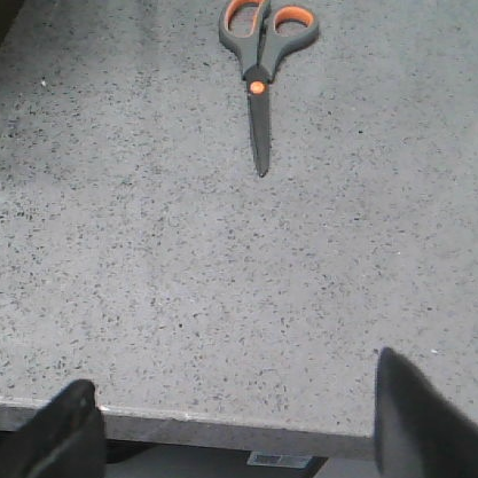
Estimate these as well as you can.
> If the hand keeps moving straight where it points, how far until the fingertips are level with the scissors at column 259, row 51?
36.1 centimeters
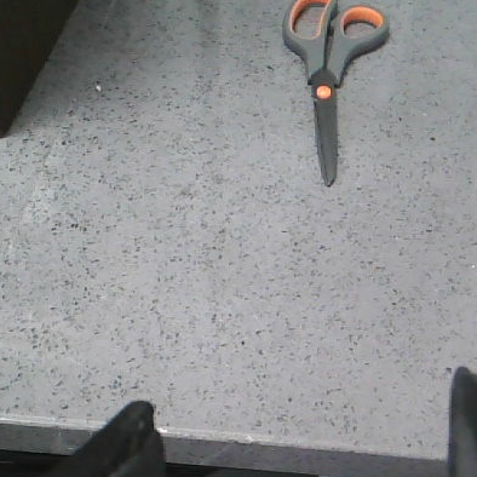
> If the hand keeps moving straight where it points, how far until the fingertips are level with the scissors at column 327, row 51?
36.4 centimeters
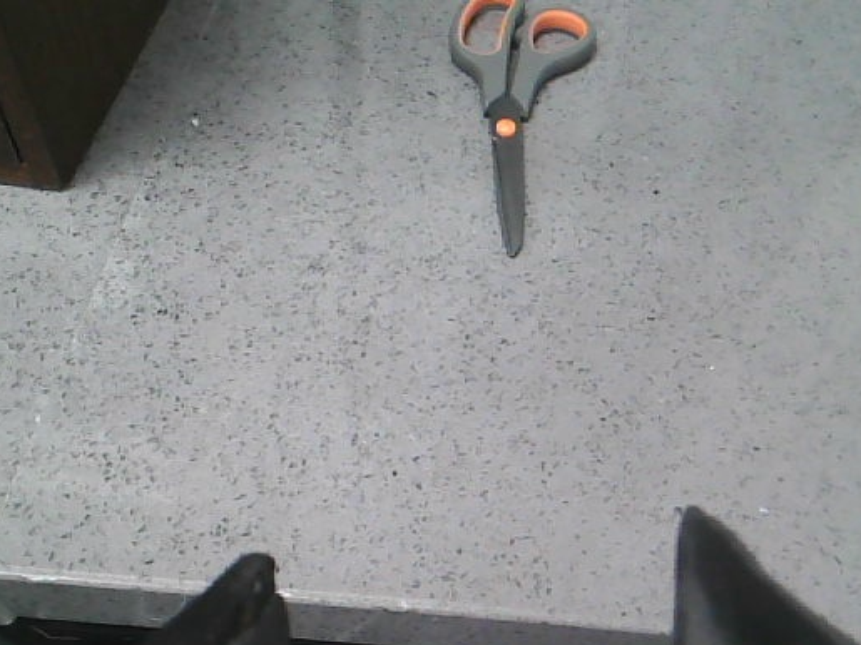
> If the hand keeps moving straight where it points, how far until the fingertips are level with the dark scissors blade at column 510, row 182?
29.5 centimeters
